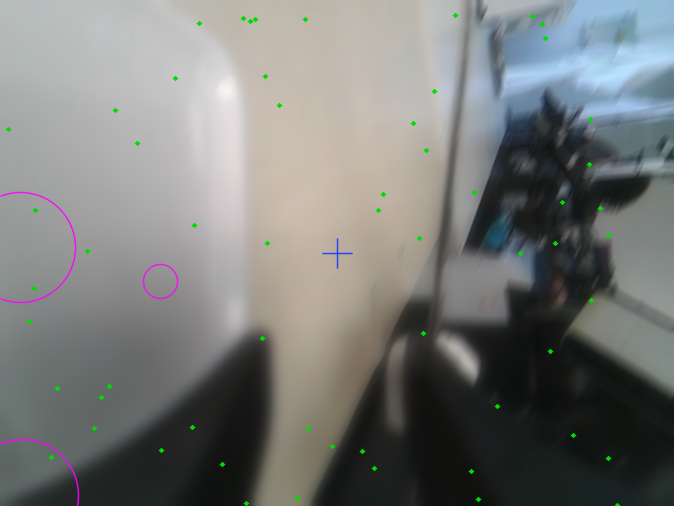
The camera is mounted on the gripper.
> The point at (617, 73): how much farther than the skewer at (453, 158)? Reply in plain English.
Along the viewing axis, the point at (617, 73) lies beyond the skewer at (453, 158) by 2477mm.
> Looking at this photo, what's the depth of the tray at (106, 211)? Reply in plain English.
The image puts the tray at (106, 211) at a depth of 189mm.
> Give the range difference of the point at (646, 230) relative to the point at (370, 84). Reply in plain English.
Compared with the point at (370, 84), the point at (646, 230) is farther from the lens by 3305mm.
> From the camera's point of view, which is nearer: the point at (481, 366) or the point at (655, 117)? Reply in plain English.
Checking the point at (481, 366) against the point at (655, 117), the one with less depth is the point at (481, 366).
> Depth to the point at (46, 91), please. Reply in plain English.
The point at (46, 91) has a depth from the camera of 172mm.
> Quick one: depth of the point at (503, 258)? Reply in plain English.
From where the picture was taken, the point at (503, 258) is about 1618mm away.
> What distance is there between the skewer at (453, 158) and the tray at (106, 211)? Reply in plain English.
The vector from the skewer at (453, 158) to the tray at (106, 211) has a length of 757mm.
